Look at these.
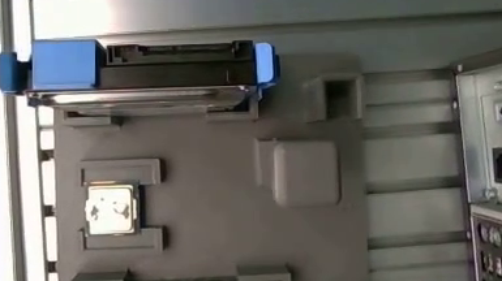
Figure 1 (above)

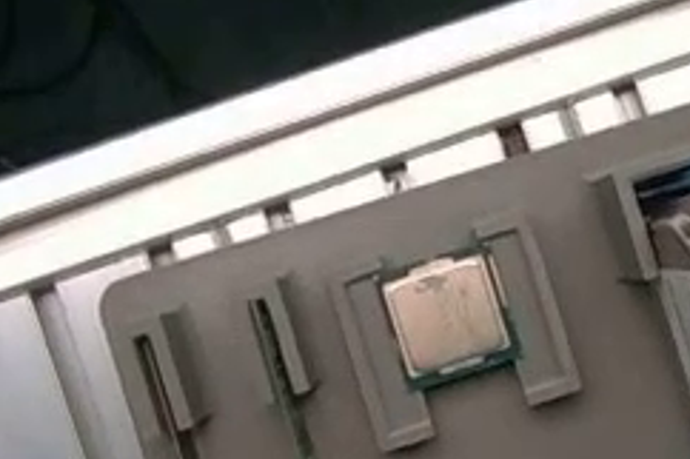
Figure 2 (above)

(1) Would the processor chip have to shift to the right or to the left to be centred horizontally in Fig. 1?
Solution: right
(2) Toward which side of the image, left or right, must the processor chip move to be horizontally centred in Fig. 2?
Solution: left
